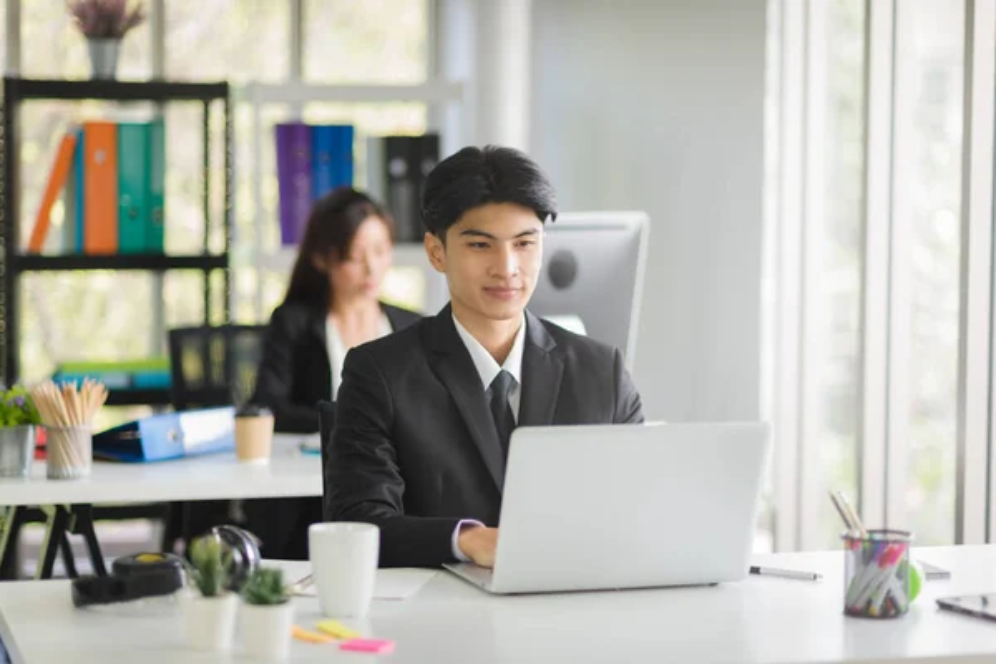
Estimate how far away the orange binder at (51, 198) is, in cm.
461.7
